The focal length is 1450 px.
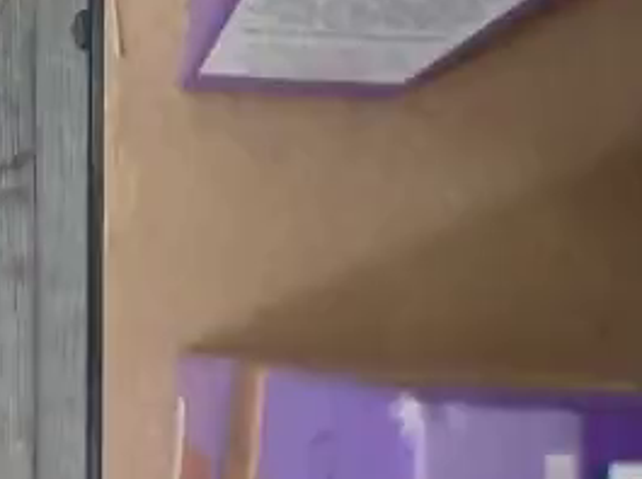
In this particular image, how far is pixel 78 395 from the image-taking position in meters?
0.370

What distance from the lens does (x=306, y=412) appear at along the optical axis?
0.151 m

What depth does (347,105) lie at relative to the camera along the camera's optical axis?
1.039ft

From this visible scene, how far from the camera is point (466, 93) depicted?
0.321 m

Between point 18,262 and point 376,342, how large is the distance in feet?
0.347

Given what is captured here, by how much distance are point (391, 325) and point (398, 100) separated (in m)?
0.049

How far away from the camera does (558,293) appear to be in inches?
12.66

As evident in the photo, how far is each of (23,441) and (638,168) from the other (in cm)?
16.4

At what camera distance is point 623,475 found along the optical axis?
0.112 metres

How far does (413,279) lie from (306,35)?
0.279ft

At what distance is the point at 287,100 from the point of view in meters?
0.315

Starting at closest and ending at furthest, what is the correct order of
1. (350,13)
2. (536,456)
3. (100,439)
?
(536,456) → (350,13) → (100,439)

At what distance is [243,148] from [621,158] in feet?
0.269

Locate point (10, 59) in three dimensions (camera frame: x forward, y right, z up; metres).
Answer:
(0.372, -0.080, 0.047)

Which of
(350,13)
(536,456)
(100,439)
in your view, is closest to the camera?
(536,456)

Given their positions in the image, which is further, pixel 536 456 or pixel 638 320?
pixel 638 320

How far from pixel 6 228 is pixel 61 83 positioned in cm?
4.0

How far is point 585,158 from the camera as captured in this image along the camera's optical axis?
0.324 metres

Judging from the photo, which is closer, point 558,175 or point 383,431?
point 383,431

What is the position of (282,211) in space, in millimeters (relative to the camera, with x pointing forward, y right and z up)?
(313, -8, 6)

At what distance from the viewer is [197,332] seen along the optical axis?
309 mm

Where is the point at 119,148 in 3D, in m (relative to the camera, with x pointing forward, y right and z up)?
(0.309, -0.043, 0.019)
